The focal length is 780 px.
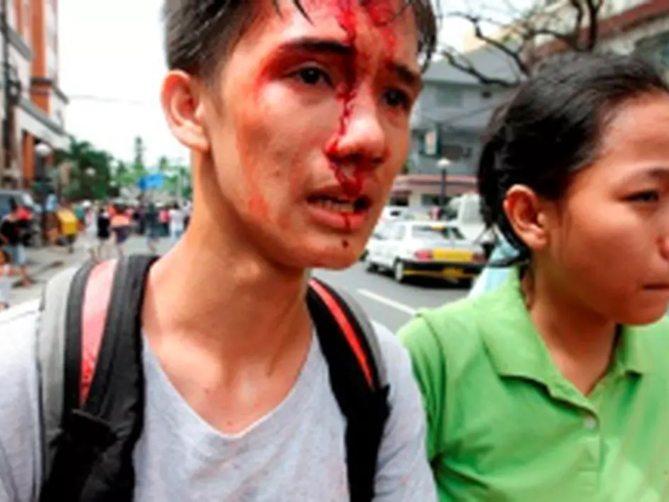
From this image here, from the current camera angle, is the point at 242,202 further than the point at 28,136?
No

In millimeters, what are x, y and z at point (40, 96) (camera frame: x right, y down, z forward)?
(-14895, -7855, 39869)

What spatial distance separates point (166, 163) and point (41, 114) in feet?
66.7

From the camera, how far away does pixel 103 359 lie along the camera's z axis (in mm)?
994

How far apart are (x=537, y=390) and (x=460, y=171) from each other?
161 ft

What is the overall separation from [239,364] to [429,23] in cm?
60

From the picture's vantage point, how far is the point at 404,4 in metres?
1.14

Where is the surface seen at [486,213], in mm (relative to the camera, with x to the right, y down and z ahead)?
(355, -89, 1814)

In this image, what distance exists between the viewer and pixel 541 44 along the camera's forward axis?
21561mm

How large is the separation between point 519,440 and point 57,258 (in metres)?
22.0

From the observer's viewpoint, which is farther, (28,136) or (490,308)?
(28,136)

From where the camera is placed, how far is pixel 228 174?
1104 mm

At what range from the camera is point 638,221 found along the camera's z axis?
1.36 metres

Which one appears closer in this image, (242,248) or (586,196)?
(242,248)

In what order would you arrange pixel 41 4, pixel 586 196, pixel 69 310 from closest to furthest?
pixel 69 310
pixel 586 196
pixel 41 4

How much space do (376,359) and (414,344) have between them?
278 mm

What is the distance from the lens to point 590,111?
145 cm

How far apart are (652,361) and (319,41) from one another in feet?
3.18

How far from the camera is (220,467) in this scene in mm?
1047

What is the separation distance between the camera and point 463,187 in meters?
43.5

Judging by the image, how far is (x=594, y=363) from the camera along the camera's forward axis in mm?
1543

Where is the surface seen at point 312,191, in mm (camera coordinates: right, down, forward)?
(-30, -82, 1081)

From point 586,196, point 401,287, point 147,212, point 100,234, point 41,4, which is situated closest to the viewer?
point 586,196
